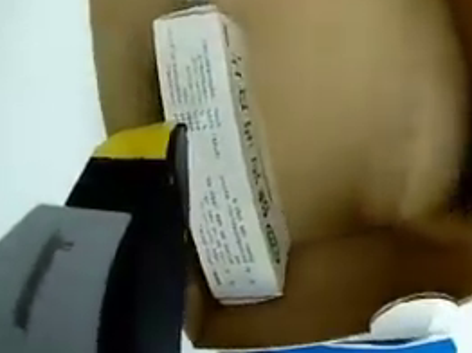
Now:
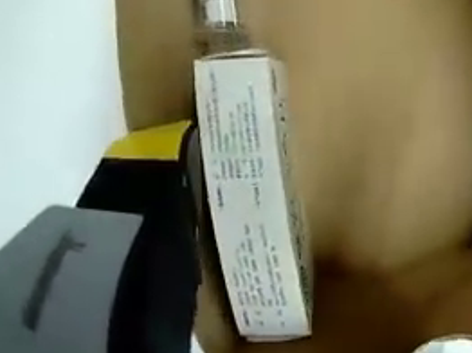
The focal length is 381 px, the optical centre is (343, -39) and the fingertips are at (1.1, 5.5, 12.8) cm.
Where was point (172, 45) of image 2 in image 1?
[143, 20]
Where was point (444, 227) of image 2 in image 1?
[414, 192]
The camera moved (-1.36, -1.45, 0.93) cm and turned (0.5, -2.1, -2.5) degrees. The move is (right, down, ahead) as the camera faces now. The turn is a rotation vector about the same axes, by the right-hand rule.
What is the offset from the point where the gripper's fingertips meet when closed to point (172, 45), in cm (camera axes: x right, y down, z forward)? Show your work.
Match in image 1: (143, 20)
Lens distortion: too large to triangulate
Estimated depth: about 14.7 cm
Right of the camera: about -7.3 cm
Down from the camera: about 3.6 cm
From the fingertips = (right, down, depth) - fingertips = (-7.3, 3.6, 14.7) - (1.1, 5.5, 12.8) = (-8.4, -1.9, 1.9) cm
Between the fingers? no
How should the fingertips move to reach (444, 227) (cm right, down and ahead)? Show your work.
Match in image 1: (414, 192)
Lens distortion: too large to triangulate
Estimated depth: about 15.6 cm
Right of the camera: about 5.2 cm
Down from the camera: about 13.8 cm
From the fingertips = (right, down, depth) - fingertips = (5.2, 13.8, 15.6) - (1.1, 5.5, 12.8) = (4.1, 8.3, 2.8) cm
Between the fingers? no
